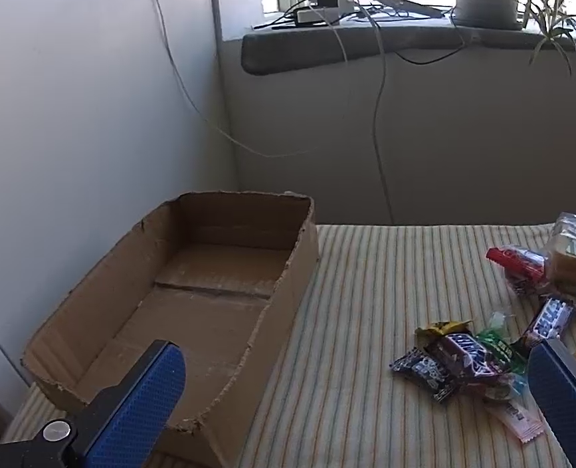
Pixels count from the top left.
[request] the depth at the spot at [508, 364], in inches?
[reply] 10 in
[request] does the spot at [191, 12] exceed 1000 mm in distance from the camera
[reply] No
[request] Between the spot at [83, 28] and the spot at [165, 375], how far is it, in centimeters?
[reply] 43 cm
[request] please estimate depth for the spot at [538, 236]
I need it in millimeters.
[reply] 386 mm
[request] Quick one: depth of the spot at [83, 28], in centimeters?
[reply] 38 cm
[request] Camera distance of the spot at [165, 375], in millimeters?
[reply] 100 mm
